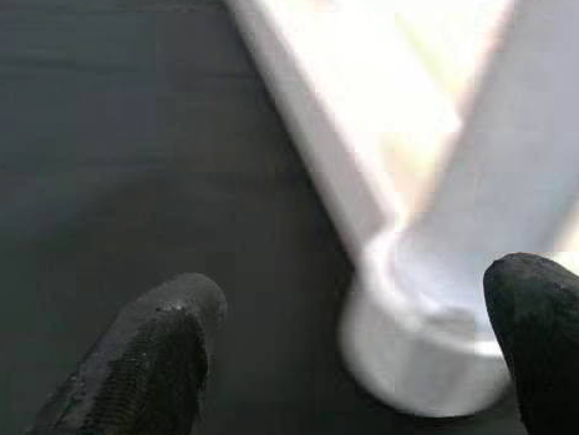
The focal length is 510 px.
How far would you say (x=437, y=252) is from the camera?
138 millimetres

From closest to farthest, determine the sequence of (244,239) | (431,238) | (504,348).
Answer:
(504,348), (431,238), (244,239)

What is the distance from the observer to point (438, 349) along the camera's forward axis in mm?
140

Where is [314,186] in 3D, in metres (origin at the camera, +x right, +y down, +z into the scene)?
(0.012, -0.015, 0.251)

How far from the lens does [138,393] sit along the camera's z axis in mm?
66

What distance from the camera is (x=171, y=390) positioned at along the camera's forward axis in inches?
2.90

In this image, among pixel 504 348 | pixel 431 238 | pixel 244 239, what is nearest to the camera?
pixel 504 348

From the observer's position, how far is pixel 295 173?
25.6cm

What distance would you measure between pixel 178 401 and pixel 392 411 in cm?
10.8

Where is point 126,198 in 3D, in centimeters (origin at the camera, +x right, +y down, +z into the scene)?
(-7.0, -0.8, 22.3)

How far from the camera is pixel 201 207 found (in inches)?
8.93

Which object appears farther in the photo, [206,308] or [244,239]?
[244,239]

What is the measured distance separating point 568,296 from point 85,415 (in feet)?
0.23

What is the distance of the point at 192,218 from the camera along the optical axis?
0.22 metres

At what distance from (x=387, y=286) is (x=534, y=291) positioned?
0.238 feet

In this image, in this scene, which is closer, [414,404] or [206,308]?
[206,308]

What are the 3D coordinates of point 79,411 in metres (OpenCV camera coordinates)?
(-0.026, 0.024, 0.063)

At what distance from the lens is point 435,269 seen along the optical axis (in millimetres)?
141

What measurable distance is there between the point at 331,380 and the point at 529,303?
10.1 cm

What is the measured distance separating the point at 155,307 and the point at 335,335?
0.11m

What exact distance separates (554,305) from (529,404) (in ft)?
0.05

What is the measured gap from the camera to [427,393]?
0.502 ft
